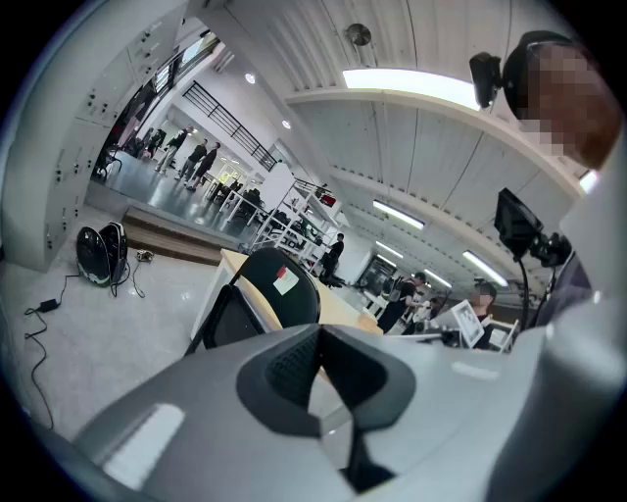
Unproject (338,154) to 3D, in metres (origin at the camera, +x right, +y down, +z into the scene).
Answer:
(0.448, -2.009, 2.760)

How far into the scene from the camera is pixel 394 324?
226.0 cm

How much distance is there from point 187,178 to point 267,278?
542.3cm

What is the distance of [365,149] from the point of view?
2.17 meters

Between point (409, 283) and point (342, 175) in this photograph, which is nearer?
point (409, 283)

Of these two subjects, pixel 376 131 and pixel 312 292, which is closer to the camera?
pixel 312 292

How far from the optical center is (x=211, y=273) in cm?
166.3

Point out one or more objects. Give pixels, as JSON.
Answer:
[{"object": "chair", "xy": [264, 293]}]

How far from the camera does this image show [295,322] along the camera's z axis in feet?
1.41

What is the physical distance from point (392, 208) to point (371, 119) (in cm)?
168.5

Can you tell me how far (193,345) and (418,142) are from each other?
2.85 metres

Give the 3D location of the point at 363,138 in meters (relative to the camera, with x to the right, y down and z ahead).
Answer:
(0.744, -1.775, 1.963)

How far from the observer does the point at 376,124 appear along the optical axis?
5.096ft

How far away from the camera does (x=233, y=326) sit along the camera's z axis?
55.1 centimetres

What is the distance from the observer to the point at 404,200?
2.56 m

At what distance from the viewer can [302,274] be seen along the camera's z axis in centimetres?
48.3

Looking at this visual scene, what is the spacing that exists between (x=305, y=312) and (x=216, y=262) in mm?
1992

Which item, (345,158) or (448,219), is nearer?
(448,219)
